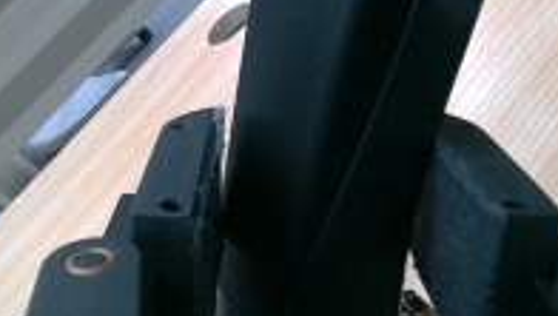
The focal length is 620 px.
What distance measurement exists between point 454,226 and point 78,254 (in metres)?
0.048

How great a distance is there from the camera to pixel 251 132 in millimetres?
93

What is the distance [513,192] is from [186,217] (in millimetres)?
40

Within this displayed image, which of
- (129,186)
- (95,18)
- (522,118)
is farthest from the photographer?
(95,18)

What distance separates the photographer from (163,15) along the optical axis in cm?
229.3

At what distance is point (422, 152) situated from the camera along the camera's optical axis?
0.279ft

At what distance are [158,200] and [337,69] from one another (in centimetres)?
2.8

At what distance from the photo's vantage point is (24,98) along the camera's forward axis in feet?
4.844

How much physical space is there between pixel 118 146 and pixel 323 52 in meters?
0.458

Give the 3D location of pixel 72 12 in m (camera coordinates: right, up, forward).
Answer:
(-0.506, 0.356, 1.477)

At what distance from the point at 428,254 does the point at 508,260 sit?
0.063 ft

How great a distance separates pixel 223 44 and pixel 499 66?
0.261 metres

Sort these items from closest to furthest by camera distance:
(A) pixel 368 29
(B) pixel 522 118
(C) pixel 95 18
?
(A) pixel 368 29 → (B) pixel 522 118 → (C) pixel 95 18

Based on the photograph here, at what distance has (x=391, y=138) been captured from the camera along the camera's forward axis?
0.082 meters

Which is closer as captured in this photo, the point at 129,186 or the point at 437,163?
the point at 437,163

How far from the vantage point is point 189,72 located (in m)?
0.520

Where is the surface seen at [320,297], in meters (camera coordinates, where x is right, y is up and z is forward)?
(0.006, -0.019, 0.087)

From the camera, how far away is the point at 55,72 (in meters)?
1.502

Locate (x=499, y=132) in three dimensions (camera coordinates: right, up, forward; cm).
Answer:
(10.2, 1.2, 29.0)

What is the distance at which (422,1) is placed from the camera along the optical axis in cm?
7.7

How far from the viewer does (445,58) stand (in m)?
0.081

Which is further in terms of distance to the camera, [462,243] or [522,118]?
[522,118]

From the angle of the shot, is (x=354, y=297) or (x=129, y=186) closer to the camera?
(x=354, y=297)
